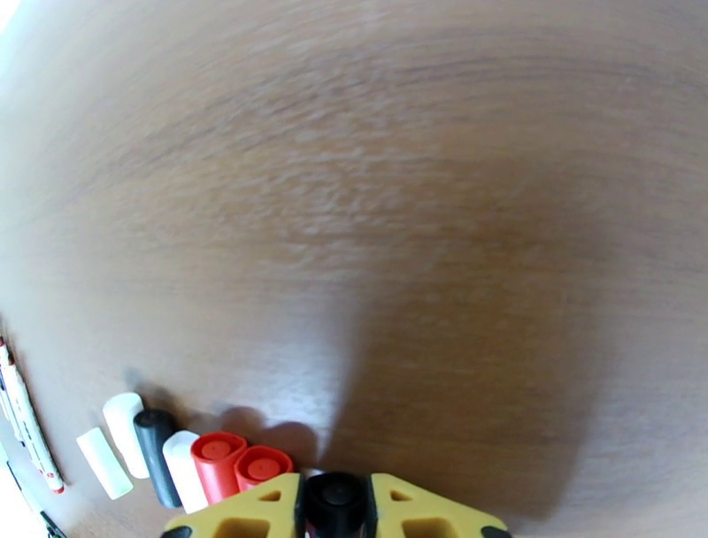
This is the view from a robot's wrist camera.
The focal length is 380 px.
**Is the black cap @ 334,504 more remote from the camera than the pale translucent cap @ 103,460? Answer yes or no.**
No.

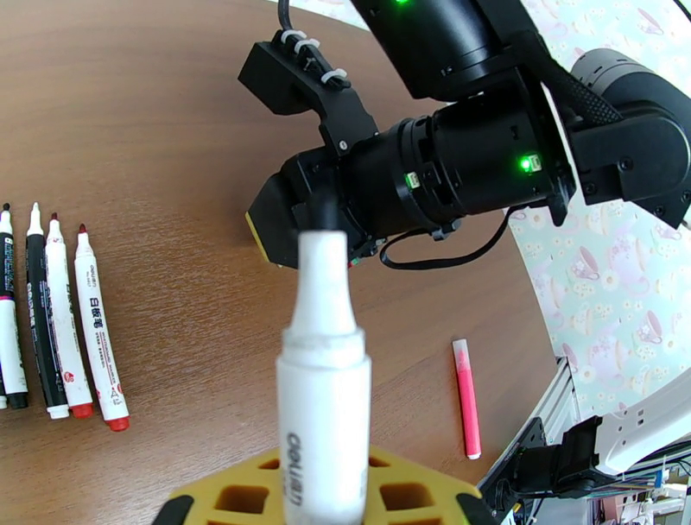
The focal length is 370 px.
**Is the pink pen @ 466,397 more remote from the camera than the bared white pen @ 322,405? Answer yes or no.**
Yes.

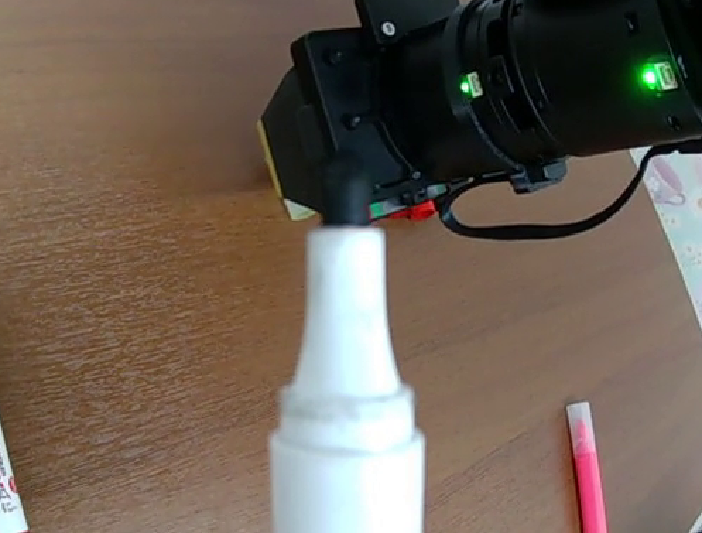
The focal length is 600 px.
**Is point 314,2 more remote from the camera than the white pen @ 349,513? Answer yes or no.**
Yes.

